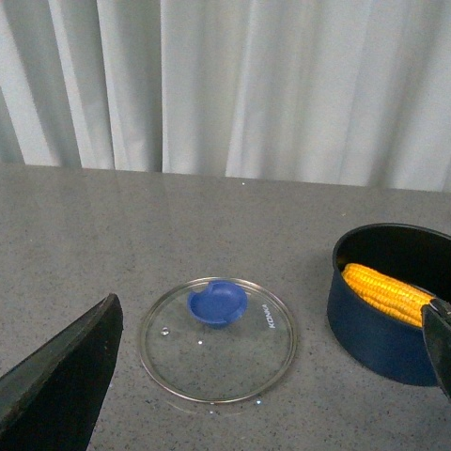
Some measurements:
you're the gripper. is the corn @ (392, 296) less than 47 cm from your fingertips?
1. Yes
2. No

1

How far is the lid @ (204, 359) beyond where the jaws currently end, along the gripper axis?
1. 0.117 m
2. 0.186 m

2

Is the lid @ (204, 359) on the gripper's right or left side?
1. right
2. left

2

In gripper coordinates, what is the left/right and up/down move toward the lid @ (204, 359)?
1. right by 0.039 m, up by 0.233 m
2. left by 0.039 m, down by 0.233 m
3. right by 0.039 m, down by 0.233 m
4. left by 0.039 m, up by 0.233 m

2

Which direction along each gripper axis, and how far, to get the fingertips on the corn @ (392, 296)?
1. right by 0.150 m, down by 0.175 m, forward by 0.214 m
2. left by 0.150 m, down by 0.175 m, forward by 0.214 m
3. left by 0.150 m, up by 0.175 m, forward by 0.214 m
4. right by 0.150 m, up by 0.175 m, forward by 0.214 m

1

